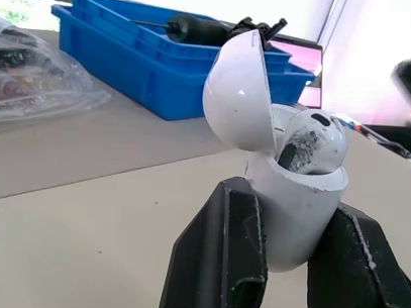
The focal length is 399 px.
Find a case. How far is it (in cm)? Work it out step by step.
Pixel: (283, 200)
Opposite edges: (232, 39), (316, 242)
Apparent size = sqrt((316 - 232)**2 + (242 - 39)**2) = 220 px
True size ~ 4.7 cm
Depth = focal length * true size / apparent size = 399 * 4.7 / 220 = 8.5 cm
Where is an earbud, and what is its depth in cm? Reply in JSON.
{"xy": [312, 142], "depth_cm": 7.9}
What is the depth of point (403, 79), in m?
0.157
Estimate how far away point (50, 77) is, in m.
0.366
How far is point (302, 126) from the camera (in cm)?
8.0
